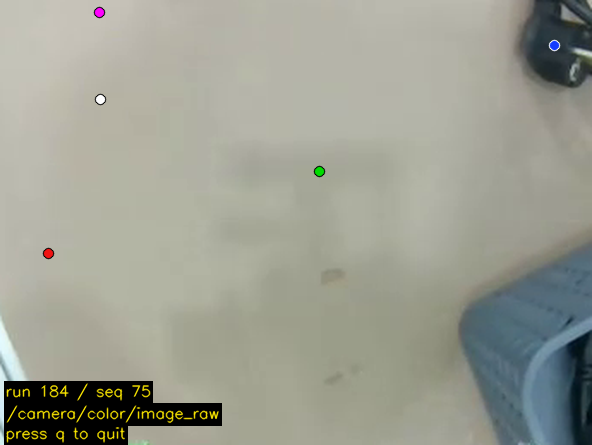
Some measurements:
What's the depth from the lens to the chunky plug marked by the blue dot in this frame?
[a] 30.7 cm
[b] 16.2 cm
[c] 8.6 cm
a
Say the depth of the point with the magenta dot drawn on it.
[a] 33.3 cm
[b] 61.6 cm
a
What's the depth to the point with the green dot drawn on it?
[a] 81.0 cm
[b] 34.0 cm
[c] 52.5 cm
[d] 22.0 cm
b
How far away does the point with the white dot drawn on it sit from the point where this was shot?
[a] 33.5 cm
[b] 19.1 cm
a
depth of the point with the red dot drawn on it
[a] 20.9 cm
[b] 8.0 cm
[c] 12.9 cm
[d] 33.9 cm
d
